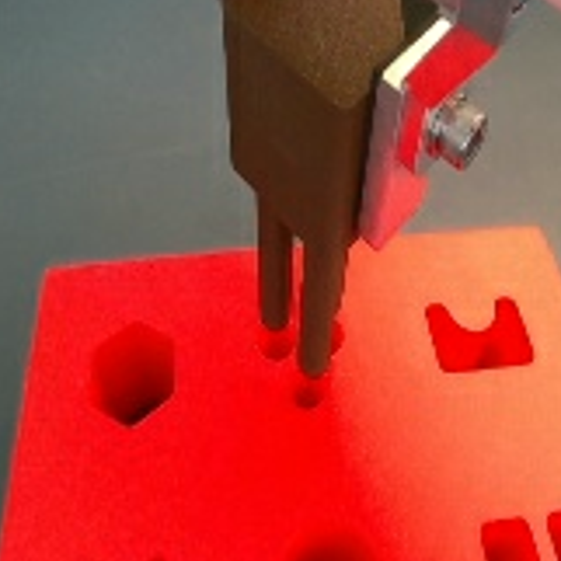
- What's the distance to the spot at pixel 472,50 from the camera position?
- approx. 10.2 cm
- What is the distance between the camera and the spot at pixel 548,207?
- approx. 33.8 cm
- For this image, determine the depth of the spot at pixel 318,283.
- approx. 14.8 cm
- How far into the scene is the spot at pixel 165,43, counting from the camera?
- approx. 40.6 cm
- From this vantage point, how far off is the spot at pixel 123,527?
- approx. 18.6 cm
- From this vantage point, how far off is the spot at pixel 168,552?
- approx. 18.3 cm
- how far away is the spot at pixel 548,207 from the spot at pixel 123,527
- approx. 28.5 cm
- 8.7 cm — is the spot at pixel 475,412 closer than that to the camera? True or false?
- false
